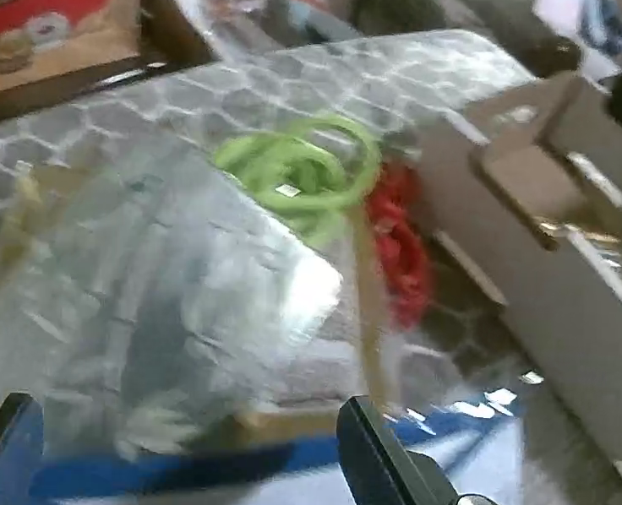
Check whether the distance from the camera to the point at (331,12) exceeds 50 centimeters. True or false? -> True.
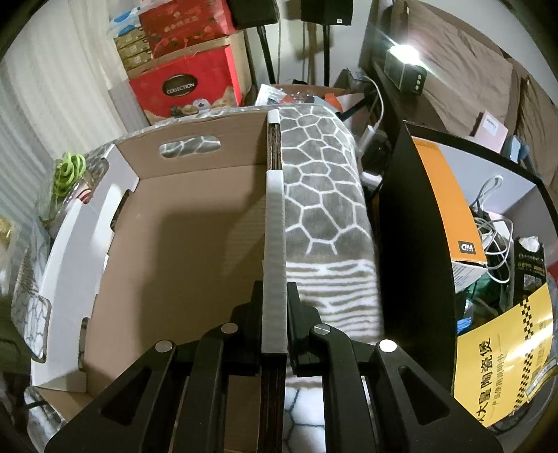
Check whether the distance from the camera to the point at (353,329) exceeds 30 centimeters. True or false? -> False.
